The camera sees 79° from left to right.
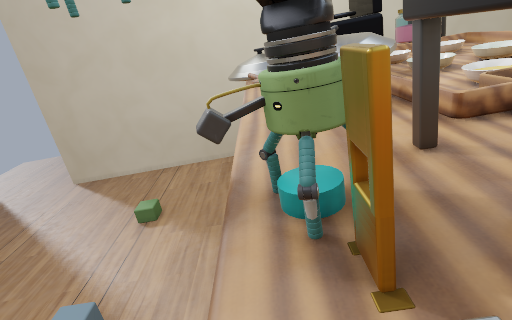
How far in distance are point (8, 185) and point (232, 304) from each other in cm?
405.7

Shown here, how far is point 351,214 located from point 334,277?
3.38 inches

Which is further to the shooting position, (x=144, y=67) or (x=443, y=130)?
(x=144, y=67)

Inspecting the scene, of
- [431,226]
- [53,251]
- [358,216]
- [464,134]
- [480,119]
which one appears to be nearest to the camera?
[358,216]

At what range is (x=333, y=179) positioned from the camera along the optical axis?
31.5 centimetres

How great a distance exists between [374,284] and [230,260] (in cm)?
11.9

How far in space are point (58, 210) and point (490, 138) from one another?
278.7 centimetres

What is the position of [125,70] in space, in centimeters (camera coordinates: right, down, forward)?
(-108.4, -74.4, 256.4)

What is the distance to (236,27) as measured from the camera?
96.52 inches

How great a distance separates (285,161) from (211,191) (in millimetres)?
1829

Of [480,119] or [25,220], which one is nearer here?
[480,119]

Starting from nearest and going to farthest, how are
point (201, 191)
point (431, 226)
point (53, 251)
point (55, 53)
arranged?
point (431, 226), point (53, 251), point (201, 191), point (55, 53)

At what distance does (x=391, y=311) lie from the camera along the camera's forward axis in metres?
0.196

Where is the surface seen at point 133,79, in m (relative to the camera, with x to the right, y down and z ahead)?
(-1.029, -0.676, 2.591)

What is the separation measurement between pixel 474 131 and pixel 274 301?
1.264 ft

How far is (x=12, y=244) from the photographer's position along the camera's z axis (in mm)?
2048

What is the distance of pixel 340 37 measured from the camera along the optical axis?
0.893 metres

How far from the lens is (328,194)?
11.73 inches

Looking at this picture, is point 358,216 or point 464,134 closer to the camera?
point 358,216

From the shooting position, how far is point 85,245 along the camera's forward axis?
1863 millimetres

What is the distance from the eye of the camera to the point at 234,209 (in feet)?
1.158

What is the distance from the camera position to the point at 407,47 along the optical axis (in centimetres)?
123.2

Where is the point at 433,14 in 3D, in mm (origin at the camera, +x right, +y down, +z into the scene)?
(179, -147, 311)
